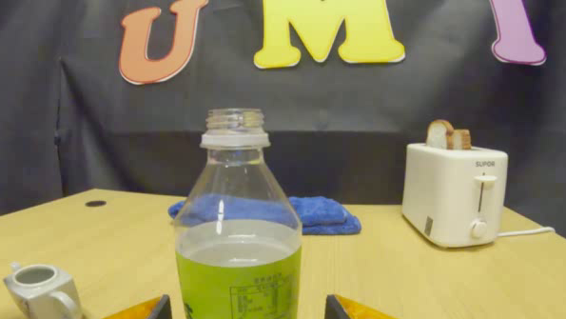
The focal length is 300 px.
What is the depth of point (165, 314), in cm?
13.2
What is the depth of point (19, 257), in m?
0.350
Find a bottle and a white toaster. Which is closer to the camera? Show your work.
Bottle: pixel (236, 220), depth ≈ 13.0 cm
White toaster: pixel (452, 177), depth ≈ 38.0 cm
Compare the depths: 13.0 < 38.0
Answer: bottle
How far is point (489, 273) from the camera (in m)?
0.296
